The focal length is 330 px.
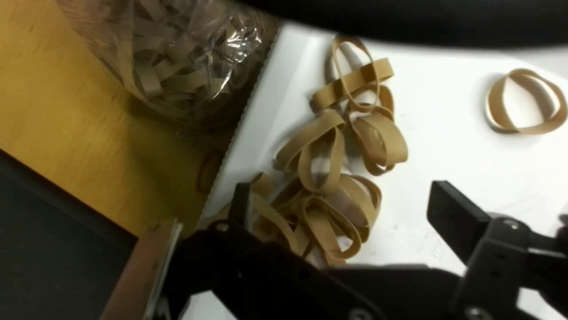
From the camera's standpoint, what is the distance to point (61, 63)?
0.421 m

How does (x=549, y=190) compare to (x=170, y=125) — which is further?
(x=170, y=125)

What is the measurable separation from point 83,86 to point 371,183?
389 millimetres

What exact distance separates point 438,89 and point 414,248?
0.118 metres

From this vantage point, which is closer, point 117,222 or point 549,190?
point 549,190

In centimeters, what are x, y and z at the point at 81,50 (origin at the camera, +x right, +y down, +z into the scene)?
(-25.6, -14.0, 41.6)

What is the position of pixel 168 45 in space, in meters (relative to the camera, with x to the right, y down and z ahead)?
(-0.087, -0.087, 0.248)

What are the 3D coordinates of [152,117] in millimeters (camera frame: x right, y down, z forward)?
(-165, -54, 414)

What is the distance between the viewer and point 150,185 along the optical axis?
0.425m

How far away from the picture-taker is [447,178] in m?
0.235

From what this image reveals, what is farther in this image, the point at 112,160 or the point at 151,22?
the point at 112,160

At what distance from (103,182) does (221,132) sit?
17.8 cm

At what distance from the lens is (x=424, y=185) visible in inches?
9.35

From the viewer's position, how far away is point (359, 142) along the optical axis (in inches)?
8.81

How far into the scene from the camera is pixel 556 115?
0.226 m

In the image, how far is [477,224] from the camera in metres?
0.114

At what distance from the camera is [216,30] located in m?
0.244

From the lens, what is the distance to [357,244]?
0.713 feet

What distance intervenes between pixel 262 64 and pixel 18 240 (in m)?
0.432

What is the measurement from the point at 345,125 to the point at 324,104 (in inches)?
0.81

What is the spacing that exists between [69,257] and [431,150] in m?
0.475
